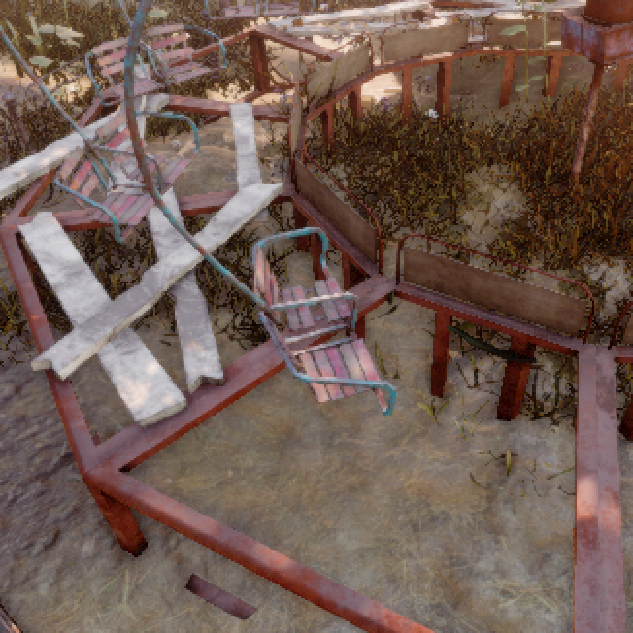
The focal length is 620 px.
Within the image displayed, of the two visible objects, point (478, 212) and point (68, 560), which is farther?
point (478, 212)

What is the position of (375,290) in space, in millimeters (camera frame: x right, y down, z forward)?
(519, -201, 5141)

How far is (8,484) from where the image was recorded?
5046 mm

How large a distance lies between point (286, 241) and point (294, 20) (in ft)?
14.5

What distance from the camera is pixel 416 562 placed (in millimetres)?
4241

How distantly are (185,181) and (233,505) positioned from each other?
4995mm

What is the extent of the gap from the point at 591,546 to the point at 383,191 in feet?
17.4

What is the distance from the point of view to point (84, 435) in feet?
13.7

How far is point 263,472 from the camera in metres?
5.31

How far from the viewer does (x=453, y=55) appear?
30.7 ft

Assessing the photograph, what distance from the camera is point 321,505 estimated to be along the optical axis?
4.87 m

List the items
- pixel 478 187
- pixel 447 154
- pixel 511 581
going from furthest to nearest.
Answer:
pixel 447 154
pixel 478 187
pixel 511 581

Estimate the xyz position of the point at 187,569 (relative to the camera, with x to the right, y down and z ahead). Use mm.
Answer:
(-876, 1791, 4410)

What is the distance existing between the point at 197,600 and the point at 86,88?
9.18 meters

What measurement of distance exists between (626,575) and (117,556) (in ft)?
11.6

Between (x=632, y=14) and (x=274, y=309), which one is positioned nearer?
(x=274, y=309)

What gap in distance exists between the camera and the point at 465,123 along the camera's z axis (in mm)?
9760

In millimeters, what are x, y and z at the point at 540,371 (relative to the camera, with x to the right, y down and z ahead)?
(2121, 525, 5563)

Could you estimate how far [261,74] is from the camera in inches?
433

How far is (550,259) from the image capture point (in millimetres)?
6371

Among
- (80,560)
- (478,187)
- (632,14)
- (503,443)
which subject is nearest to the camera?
(80,560)

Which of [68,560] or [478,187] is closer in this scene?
[68,560]

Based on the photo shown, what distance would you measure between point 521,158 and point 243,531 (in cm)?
575
